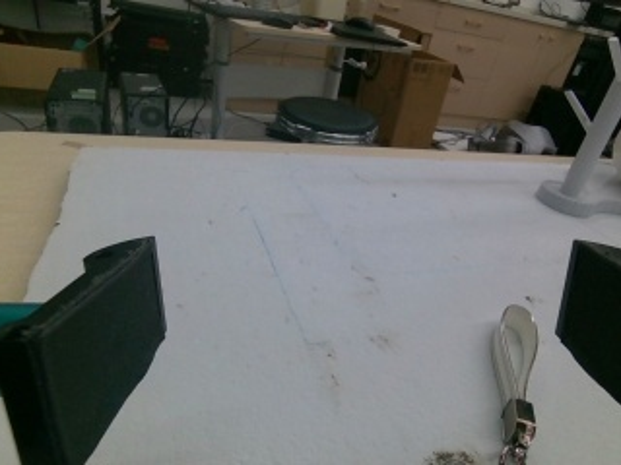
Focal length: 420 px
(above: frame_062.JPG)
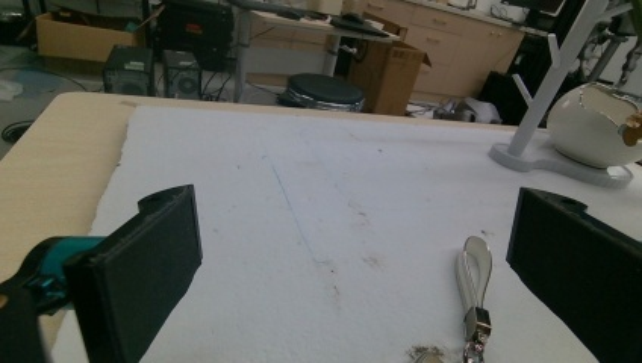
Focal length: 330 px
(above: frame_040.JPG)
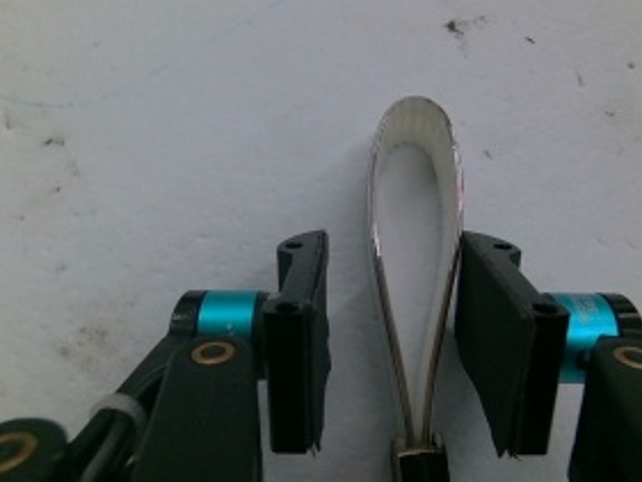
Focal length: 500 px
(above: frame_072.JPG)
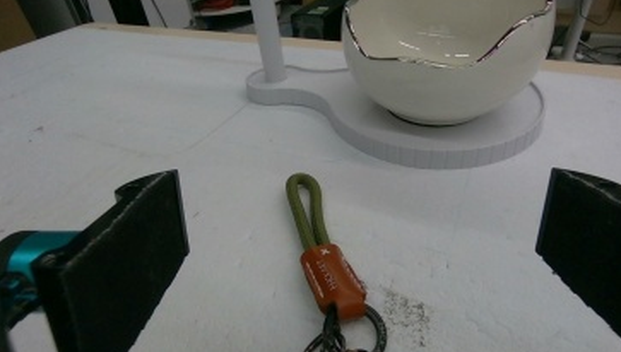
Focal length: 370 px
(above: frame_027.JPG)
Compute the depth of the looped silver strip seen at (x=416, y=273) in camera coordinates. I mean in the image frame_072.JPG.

approx. 115 mm

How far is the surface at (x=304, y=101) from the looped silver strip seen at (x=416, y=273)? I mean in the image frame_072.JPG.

approx. 56 mm

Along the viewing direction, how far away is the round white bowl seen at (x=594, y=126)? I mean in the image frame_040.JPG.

approx. 444 mm

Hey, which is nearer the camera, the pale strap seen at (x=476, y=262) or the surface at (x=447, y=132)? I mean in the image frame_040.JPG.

the pale strap seen at (x=476, y=262)

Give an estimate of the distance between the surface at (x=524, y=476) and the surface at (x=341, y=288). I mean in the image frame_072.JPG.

approx. 55 mm

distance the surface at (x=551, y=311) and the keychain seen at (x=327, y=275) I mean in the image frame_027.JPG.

approx. 99 mm

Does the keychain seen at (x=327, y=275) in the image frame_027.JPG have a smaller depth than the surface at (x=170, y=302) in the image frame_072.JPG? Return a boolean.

false

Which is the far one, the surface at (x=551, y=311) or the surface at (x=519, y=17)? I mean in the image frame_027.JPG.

the surface at (x=519, y=17)

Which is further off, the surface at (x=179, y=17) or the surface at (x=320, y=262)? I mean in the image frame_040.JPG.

the surface at (x=179, y=17)

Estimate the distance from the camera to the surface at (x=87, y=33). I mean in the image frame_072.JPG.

approx. 147 mm

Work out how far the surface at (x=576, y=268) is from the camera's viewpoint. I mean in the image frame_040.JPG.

approx. 74 mm

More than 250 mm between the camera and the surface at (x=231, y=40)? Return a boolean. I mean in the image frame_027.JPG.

true

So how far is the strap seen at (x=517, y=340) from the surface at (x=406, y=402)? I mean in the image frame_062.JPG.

approx. 84 mm

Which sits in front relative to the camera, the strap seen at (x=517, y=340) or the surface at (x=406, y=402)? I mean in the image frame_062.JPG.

the surface at (x=406, y=402)

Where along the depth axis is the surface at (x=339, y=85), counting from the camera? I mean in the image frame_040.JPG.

approx. 1375 mm

